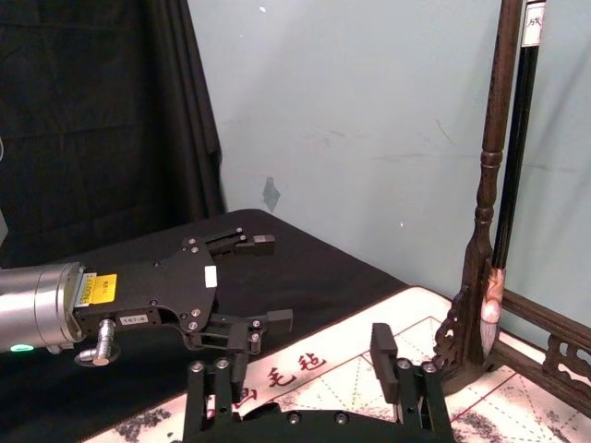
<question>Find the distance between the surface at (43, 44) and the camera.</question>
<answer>About 66.8 cm</answer>
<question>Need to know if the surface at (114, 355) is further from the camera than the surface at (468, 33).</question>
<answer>No</answer>
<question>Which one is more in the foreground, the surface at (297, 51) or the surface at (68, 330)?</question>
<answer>The surface at (68, 330)</answer>
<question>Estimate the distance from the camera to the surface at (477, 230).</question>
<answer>About 26.3 cm</answer>
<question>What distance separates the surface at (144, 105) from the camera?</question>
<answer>About 80.2 cm</answer>
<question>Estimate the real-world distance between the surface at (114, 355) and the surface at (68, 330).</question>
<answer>About 3.4 cm</answer>
